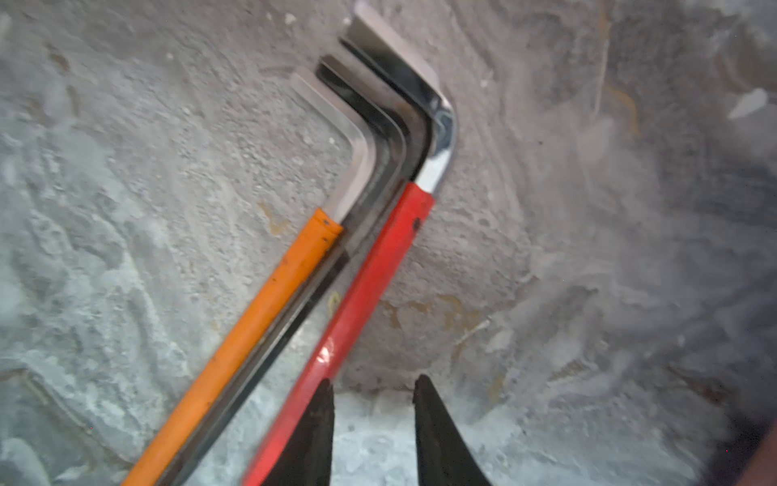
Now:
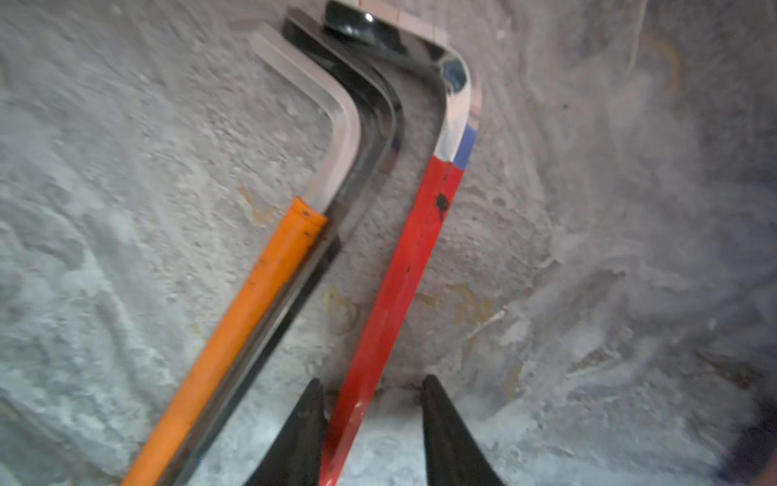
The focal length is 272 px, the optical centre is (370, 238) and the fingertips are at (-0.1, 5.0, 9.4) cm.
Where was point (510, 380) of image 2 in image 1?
[496, 386]
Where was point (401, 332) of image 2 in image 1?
[395, 336]
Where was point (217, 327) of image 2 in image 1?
[232, 325]
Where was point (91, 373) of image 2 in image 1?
[118, 362]
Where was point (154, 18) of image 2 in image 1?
[200, 64]
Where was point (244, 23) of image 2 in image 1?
[272, 69]
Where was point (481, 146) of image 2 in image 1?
[468, 174]
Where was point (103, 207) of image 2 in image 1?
[143, 215]
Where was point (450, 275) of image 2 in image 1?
[440, 285]
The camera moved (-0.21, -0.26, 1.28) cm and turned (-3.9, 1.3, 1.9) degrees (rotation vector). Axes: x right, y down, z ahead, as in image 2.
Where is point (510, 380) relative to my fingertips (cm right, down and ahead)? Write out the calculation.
Same point in image 1: (496, 386)
Lens distortion: small
Corrected for the turn = (496, 386) rotated by (3.9, -1.3, -1.9) degrees = (489, 358)
Shift in y = 358 - 380 = -22 px
Pixels from centre = 358 - 238 = 120 px
Depth = (focal length * move down - pixels from centre * move ahead) / shift = (272 * (-0.26) - 120 * 1.28) / (-22) = (-70.72 - 153.6) / (-22) = -224.32 / (-22) = 10.2 cm
Right of the camera ≈ 5.3 cm
Down from the camera ≈ 5.0 cm
Offset = (right, down, depth) - fingertips = (5.3, 5.0, 10.2) - (-0.1, 5.0, 9.4) = (5.4, 0.0, 0.8) cm
If I closed now, would that point be between the fingertips? no
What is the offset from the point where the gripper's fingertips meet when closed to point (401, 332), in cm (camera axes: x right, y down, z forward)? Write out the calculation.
Same point in image 1: (395, 336)
Lens distortion: small
Corrected for the turn = (395, 336) rotated by (3.9, -1.3, -1.9) degrees = (391, 315)
Shift in y = 315 - 332 = -17 px
Pixels from centre = 315 - 238 = 77 px
Depth = (focal length * move down - pixels from centre * move ahead) / shift = (272 * (-0.26) - 77 * 1.28) / (-17) = (-70.72 - 98.56) / (-17) = -169.28 / (-17) = 10.0 cm
Right of the camera ≈ 1.2 cm
Down from the camera ≈ 3.2 cm
Offset = (right, down, depth) - fingertips = (1.2, 3.2, 10.0) - (-0.1, 5.0, 9.4) = (1.3, -1.8, 0.6) cm
If I closed now, would that point be between the fingertips? maybe
